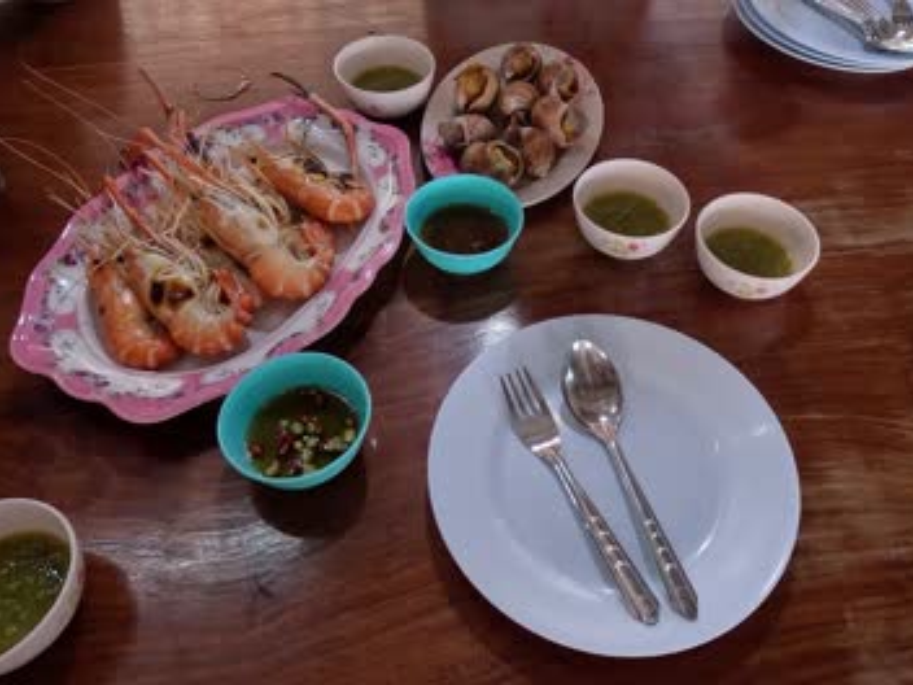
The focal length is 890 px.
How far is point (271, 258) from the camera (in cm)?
65.6
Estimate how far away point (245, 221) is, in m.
0.682
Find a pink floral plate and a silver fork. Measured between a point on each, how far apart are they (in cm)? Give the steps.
Pink floral plate: pixel (276, 323), depth ≈ 65.1 cm
Silver fork: pixel (584, 509), depth ≈ 53.9 cm
Difference in the image plane ≈ 23.7 cm
Depth difference = 65.1 - 53.9 = 11.2 cm
Straight-line distance = sqrt(difference in the image plane^2 + depth difference^2) = sqrt(23.7^2 + 11.2^2) = 26.2 cm
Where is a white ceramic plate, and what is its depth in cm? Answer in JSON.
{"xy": [667, 452], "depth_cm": 56.7}
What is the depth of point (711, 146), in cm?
74.4
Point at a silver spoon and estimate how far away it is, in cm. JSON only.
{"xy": [605, 426], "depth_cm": 57.3}
